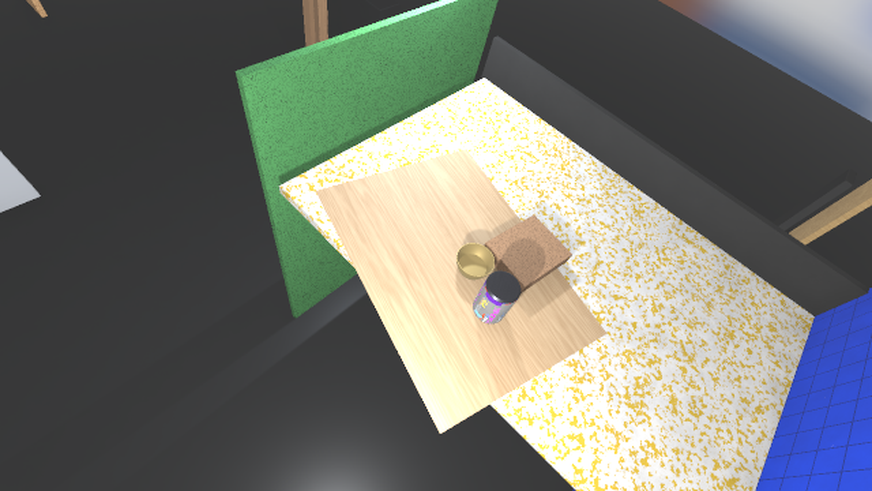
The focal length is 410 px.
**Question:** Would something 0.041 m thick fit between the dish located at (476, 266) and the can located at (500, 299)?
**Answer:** nope

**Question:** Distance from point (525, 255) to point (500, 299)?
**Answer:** around 0.198 m

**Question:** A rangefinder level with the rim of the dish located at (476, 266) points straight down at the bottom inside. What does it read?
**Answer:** around 0.032 m

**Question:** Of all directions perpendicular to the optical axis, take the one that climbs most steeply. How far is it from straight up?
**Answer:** around 55 degrees

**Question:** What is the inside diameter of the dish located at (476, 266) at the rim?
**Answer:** around 0.087 m

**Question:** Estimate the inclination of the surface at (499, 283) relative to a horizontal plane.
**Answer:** around 0 degrees

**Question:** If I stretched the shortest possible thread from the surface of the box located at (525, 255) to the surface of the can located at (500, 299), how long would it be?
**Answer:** around 0.050 m

